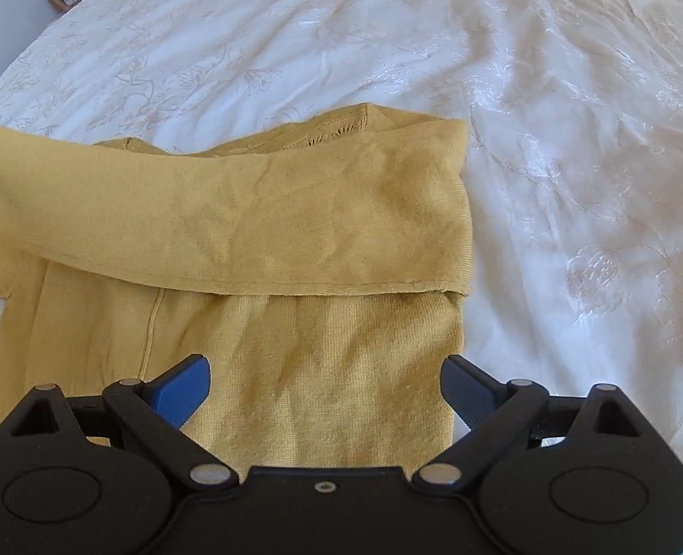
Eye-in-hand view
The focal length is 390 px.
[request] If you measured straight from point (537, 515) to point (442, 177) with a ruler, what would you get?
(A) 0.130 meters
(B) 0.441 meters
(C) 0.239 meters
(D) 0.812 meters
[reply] (C)
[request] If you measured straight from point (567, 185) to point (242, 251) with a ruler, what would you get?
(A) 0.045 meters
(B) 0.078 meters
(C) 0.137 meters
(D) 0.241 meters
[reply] (D)
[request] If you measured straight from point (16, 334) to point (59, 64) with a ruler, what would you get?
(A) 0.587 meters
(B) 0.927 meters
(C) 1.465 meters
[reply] (A)
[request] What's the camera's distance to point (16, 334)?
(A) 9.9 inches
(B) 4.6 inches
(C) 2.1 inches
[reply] (A)
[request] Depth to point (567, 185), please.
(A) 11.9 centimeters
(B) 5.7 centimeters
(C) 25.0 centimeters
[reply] (C)
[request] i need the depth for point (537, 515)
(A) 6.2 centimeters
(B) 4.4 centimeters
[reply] (B)
